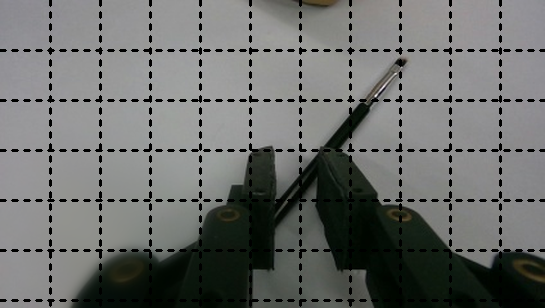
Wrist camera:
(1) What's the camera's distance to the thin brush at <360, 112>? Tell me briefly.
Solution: Estimated at 124mm.
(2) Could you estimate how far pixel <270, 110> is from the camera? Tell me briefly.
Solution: Around 126mm.
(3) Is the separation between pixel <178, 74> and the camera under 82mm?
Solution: no
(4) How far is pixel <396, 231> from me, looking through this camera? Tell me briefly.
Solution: It's roughly 62mm from the lens.
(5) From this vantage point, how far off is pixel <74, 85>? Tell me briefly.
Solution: 131mm, roughly.
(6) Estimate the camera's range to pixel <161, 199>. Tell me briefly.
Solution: Depth: 111mm.
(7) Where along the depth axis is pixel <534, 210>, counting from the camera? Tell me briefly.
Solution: Approximately 109mm.
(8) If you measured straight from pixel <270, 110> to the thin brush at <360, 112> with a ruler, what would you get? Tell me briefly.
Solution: roughly 40mm
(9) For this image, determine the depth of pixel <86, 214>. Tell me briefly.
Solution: I'd say 108mm.
